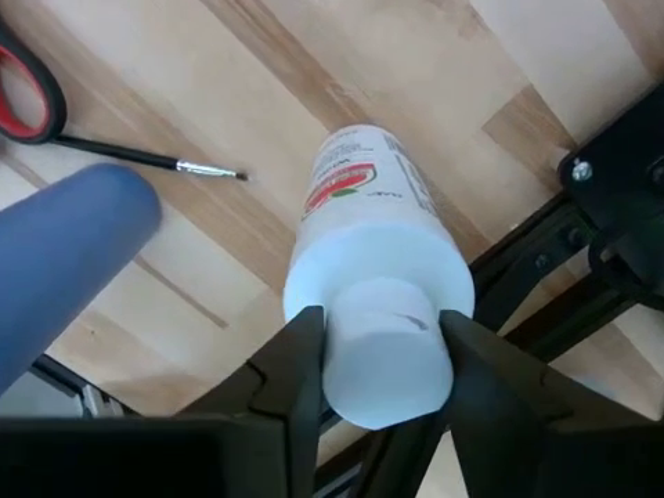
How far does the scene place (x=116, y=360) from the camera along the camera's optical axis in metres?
0.298

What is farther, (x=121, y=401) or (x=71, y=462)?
(x=121, y=401)

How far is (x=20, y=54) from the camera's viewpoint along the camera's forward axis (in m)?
0.209

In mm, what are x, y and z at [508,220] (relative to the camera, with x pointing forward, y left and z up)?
(251, -99, 16)

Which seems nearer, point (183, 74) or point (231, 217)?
point (183, 74)

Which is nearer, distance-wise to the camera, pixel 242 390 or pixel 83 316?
pixel 242 390

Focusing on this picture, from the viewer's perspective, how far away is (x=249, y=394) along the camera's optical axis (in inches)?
2.54

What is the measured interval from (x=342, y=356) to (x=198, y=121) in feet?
0.589

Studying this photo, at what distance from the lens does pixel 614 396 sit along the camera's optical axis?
0.306 m

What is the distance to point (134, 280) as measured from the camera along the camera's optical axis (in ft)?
0.889

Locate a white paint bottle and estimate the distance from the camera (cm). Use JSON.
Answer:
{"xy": [368, 206], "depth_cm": 11.8}

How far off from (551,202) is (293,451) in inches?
8.78

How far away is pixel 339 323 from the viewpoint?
9.5 centimetres

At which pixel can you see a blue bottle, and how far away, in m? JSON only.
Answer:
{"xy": [22, 275], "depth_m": 0.151}

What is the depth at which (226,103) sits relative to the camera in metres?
0.226

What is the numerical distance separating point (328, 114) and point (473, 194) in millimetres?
90

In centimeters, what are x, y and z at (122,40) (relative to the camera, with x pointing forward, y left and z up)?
(21.4, 9.9, 9.9)

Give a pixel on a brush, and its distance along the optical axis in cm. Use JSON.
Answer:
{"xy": [148, 157], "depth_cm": 23.4}

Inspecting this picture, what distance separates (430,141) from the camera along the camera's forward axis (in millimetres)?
232

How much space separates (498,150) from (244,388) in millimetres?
208
